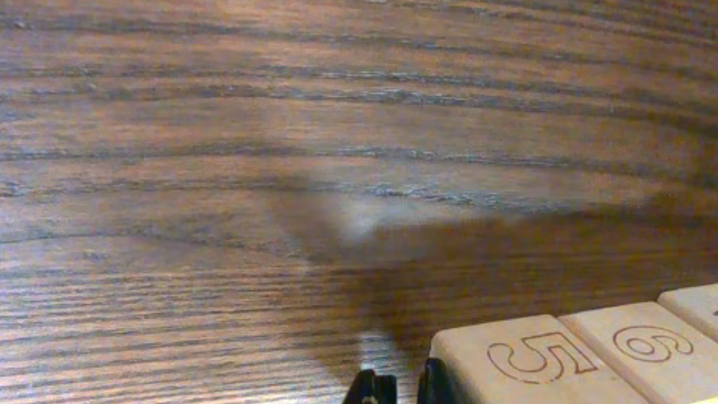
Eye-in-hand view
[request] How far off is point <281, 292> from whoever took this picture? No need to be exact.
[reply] 9 cm
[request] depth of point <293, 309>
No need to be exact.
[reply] 9 cm
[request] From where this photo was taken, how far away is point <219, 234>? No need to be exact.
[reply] 8 cm
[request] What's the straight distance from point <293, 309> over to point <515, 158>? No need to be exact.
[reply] 5 cm
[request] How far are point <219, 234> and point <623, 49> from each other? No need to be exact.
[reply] 8 cm
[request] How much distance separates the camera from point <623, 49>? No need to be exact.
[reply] 9 cm
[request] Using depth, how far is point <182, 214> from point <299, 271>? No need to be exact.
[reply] 2 cm
